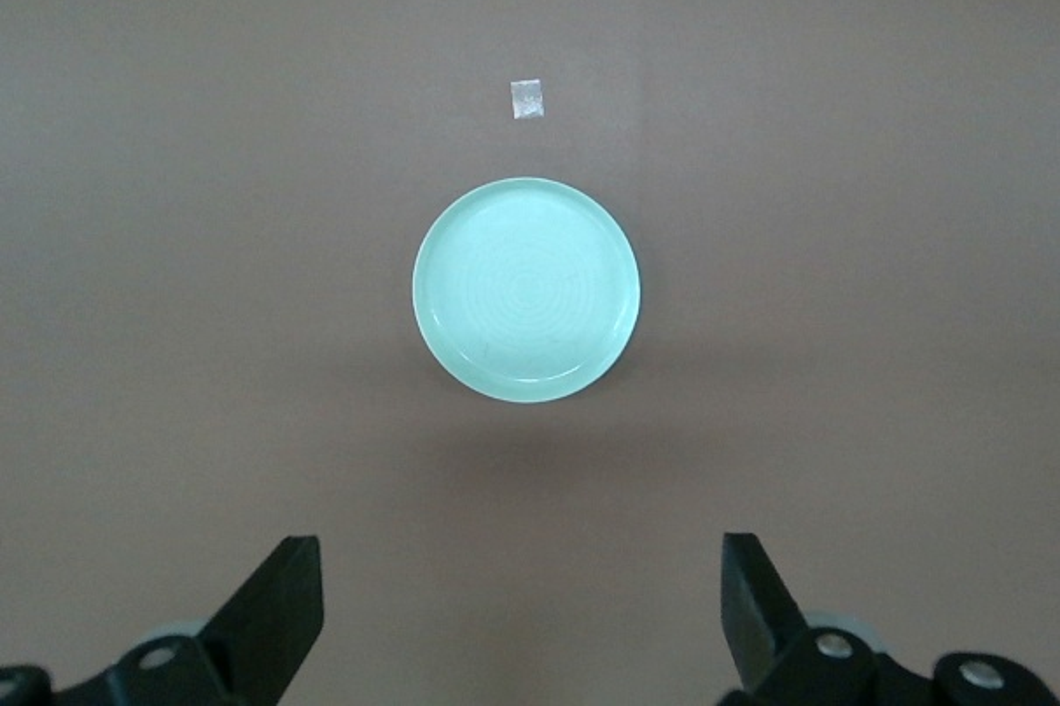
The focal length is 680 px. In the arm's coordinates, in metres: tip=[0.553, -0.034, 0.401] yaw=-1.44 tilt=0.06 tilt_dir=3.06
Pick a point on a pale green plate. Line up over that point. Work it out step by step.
Pale green plate: pixel (527, 290)
Where the gripper would land: (559, 295)
Offset right in the image ≈ -0.027 m
Offset up in the image ≈ 0.005 m
Image right, in the arm's axes = (cos(yaw), sin(yaw)) = (cos(-1.44), sin(-1.44)) = (0.130, -0.991)
Image up, in the arm's axes = (-sin(yaw), cos(yaw)) = (0.991, 0.130)
Move = offset right × image right + offset up × image up = -0.027 × (0.130, -0.991) + 0.005 × (0.991, 0.130) = (0.001, 0.027) m
New position = tip + move = (0.553, -0.034) + (0.001, 0.027) = (0.554, -0.007) m
Length of the move = √(0.001² + 0.027²) = 0.027 m
Lined up before moving (within 0.02 m)? 0.027 ≥ 0.02, so no
